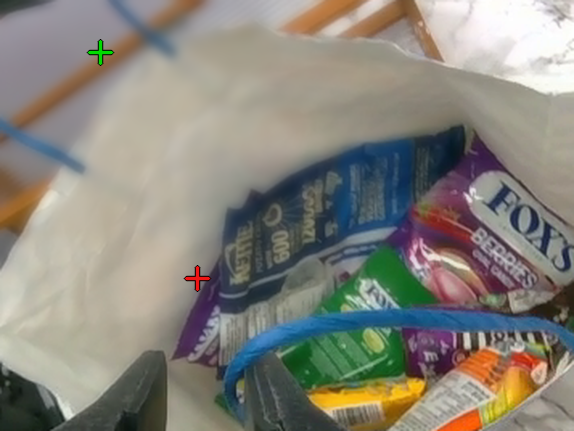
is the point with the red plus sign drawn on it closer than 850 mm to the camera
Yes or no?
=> yes
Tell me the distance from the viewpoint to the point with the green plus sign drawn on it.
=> 697 mm or so.
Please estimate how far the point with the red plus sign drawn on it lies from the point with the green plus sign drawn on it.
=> Straight line: 408 mm.
